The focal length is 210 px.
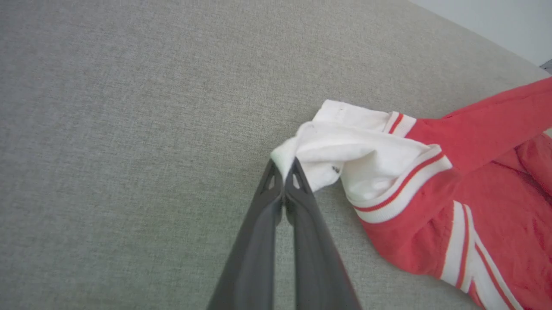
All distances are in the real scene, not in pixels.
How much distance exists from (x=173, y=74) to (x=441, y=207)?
0.210 m

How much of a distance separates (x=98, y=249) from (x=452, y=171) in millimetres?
216

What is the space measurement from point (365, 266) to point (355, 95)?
139 millimetres

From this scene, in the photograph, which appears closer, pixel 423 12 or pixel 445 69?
pixel 445 69

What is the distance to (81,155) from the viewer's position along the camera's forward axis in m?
0.123

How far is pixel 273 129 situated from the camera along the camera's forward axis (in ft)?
0.524

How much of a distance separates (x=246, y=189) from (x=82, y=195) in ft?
0.314

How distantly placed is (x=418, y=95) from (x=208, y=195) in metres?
0.220

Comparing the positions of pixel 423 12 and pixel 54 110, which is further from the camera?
pixel 423 12

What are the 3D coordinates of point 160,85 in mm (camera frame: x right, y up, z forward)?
(-84, 45, 150)

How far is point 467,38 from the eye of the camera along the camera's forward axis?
1.011 feet

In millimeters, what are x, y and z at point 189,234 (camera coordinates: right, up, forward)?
(-53, -53, 127)

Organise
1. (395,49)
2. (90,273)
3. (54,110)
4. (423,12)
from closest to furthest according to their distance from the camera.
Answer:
(90,273) → (54,110) → (395,49) → (423,12)

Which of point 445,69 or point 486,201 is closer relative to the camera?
point 486,201

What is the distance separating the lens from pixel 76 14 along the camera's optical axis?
0.158m

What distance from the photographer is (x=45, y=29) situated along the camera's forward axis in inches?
5.83

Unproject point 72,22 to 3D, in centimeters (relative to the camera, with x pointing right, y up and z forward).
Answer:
(-15.9, 9.8, 15.4)

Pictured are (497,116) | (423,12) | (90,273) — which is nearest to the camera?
(90,273)

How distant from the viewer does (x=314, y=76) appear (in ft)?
0.610

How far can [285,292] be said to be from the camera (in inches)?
5.13

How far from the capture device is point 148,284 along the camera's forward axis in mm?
115

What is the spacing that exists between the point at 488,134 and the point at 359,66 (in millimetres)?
125

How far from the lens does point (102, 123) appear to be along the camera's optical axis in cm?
13.2
